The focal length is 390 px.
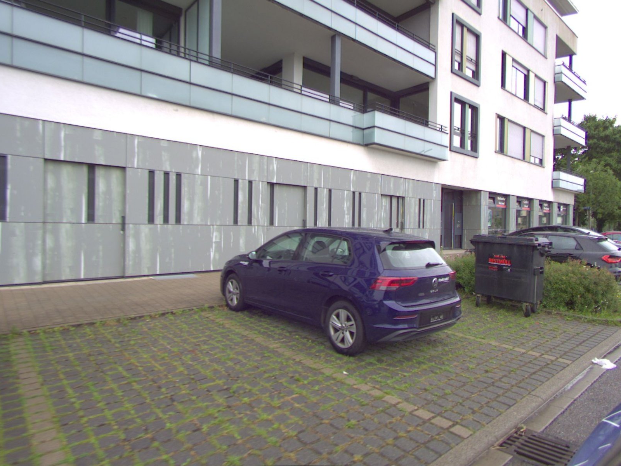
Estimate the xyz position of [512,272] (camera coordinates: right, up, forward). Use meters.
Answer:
(3.64, -0.69, 6.99)

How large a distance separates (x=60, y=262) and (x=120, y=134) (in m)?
2.95

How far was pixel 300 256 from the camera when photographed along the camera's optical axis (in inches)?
213

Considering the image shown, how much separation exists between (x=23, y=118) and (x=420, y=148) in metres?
13.0

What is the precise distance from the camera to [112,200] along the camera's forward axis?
8.68 meters

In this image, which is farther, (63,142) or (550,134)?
(550,134)

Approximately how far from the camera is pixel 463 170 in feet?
61.2

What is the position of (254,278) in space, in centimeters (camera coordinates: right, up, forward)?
(-90, -70, 610)

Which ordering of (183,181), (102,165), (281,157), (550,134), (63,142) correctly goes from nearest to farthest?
(63,142) < (102,165) < (183,181) < (281,157) < (550,134)

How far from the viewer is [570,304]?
744cm

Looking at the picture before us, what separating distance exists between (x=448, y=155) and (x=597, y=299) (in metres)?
11.6

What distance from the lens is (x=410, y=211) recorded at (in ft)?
52.4

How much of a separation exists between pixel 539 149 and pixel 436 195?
12852 millimetres

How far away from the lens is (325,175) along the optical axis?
1277cm

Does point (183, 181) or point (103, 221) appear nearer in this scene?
point (103, 221)

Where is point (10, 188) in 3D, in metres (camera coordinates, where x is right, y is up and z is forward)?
(-5.82, 0.82, 7.37)

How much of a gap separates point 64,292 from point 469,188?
1922 centimetres

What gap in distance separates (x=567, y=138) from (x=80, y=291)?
3267cm

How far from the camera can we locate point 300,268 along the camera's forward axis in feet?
17.2

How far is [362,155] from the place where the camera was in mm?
13913

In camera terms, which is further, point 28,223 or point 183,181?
point 183,181

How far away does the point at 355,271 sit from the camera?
4520 mm

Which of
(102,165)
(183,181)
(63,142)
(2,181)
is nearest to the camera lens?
(2,181)
